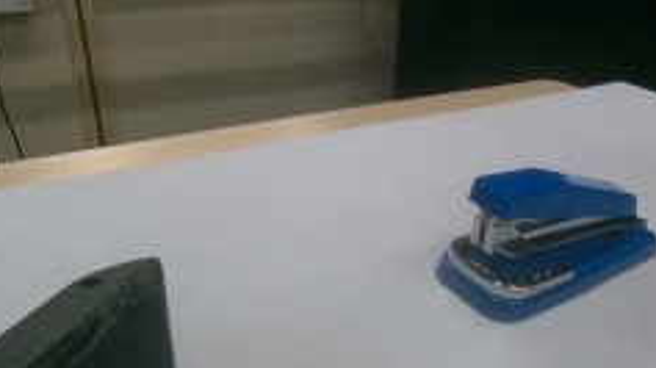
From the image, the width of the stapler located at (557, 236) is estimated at 6.9 cm.
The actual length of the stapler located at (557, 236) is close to 10.8 cm.
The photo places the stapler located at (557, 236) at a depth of 30.9 cm.
